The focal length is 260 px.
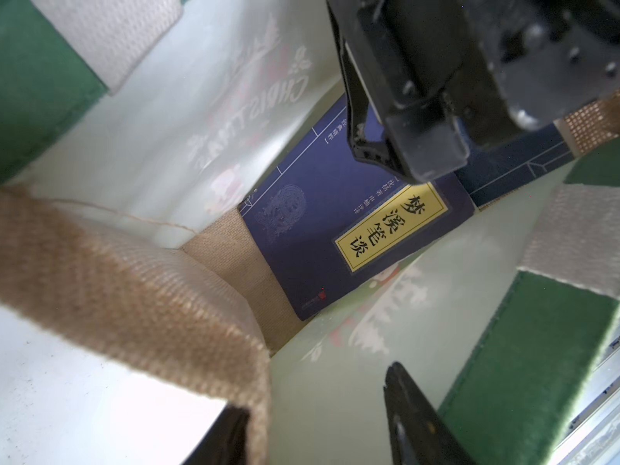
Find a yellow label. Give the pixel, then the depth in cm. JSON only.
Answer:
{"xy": [392, 226], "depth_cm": 23.0}

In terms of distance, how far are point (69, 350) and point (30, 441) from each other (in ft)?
0.256

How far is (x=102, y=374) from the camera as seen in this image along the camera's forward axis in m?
0.270

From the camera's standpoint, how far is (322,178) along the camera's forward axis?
26.0 centimetres

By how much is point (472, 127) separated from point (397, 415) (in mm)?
81

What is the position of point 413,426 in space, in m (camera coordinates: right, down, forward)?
(0.027, 0.047, 0.068)

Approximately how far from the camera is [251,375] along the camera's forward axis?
87 millimetres

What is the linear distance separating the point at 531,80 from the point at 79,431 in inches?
15.62

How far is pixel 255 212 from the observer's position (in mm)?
295

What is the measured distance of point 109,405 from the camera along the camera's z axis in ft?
0.874

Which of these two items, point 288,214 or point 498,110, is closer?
point 498,110

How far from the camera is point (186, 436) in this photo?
26.4 cm

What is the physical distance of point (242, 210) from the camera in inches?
11.79

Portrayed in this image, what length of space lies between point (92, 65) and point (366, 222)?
0.671 ft

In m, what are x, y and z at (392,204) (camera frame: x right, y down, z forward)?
(0.074, -0.024, 0.228)

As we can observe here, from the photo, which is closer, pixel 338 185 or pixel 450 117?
pixel 450 117

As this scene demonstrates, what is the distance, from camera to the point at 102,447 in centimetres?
26.2
